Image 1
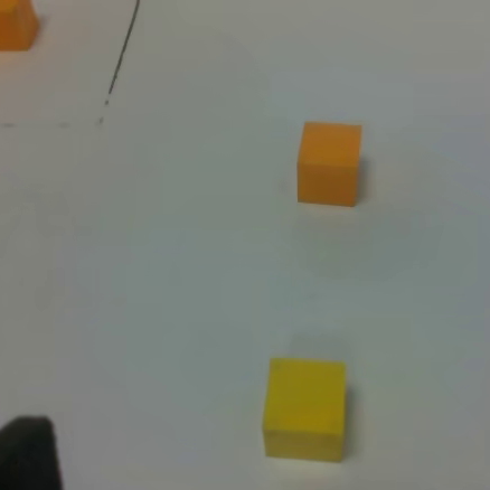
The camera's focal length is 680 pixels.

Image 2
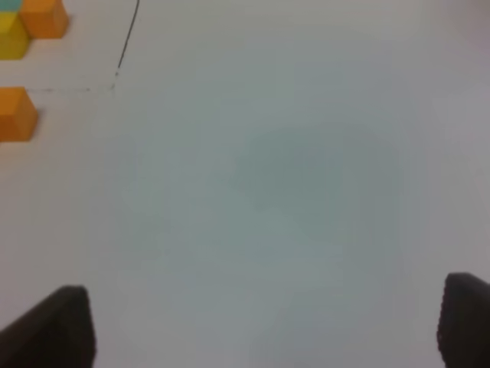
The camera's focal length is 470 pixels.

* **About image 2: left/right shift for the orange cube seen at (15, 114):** 18.1 centimetres left
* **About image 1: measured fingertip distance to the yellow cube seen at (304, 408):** 17.1 centimetres
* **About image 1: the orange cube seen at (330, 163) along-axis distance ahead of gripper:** 26.4 centimetres
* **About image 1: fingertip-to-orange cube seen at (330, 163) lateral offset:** 3.7 centimetres right
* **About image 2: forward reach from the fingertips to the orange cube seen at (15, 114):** 27.9 centimetres
